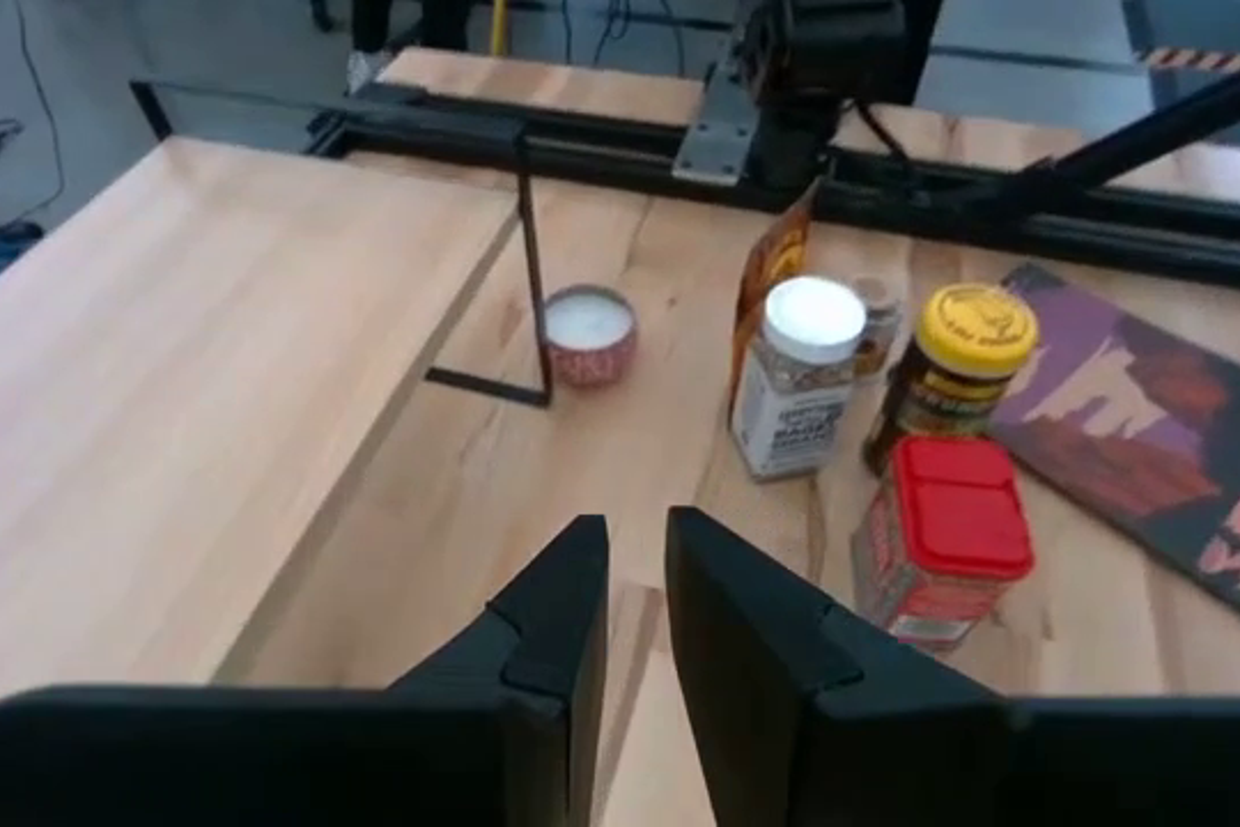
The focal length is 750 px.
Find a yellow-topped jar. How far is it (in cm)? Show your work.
Location: (972, 341)
Edge pixels: (901, 361), (993, 408)
Apparent span = sqrt((993 - 901)**2 + (408 - 361)**2) = 103 px
Actual span ~ 4.5 cm
Depth = focal length * actual span / apparent span = 750 * 4.5 / 103 = 32.8 cm
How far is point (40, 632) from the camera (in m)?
0.21
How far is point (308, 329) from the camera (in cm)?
28.5
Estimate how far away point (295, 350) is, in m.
0.28
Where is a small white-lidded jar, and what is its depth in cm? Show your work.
Location: (793, 391)
Edge pixels: (742, 367), (849, 392)
Apparent span = sqrt((849 - 742)**2 + (392 - 367)**2) = 110 px
Actual span ~ 5.2 cm
Depth = focal length * actual span / apparent span = 750 * 5.2 / 110 = 35.5 cm
